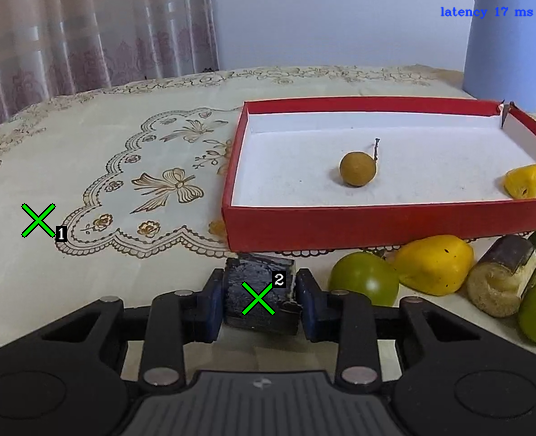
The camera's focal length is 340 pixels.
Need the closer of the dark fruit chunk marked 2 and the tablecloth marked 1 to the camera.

The dark fruit chunk is closer to the camera.

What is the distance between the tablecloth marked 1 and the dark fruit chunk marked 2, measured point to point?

It comes to 0.23 metres.

